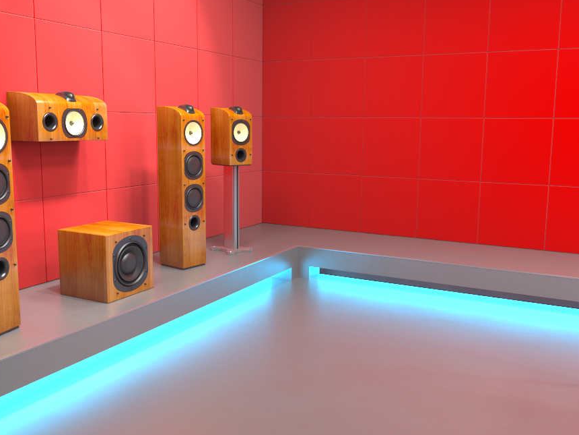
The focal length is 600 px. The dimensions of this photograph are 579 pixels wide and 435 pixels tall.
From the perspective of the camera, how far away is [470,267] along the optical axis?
13.3 ft

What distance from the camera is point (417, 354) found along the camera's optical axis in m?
3.14

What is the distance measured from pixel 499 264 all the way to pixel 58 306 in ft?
9.23

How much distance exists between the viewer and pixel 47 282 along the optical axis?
11.6 ft

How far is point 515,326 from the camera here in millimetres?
3582

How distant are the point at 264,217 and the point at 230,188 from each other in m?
1.38

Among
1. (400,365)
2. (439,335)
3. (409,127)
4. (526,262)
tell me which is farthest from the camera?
(409,127)

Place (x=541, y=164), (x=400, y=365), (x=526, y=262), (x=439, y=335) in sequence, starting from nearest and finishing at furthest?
(x=400, y=365) < (x=439, y=335) < (x=526, y=262) < (x=541, y=164)

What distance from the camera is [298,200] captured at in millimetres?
5493

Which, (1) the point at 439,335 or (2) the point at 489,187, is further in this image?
(2) the point at 489,187

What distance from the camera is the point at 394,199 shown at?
16.6 feet

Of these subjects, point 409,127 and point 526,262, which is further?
point 409,127

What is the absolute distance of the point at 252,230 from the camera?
5.27m

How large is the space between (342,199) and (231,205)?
1292mm

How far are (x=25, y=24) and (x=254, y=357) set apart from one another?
2175mm

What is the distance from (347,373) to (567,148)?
2.64m

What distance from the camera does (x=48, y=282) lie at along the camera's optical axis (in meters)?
3.53

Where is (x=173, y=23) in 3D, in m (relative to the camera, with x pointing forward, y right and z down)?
(4.33, -0.85, -1.41)

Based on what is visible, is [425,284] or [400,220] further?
[400,220]

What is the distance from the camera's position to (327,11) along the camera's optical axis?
5.12 metres

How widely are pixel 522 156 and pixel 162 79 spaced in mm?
2751

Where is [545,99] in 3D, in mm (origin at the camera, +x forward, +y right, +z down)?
(4417, 1900, -876)

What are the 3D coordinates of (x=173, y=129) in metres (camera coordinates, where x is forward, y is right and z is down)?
(3.75, -0.73, -0.55)
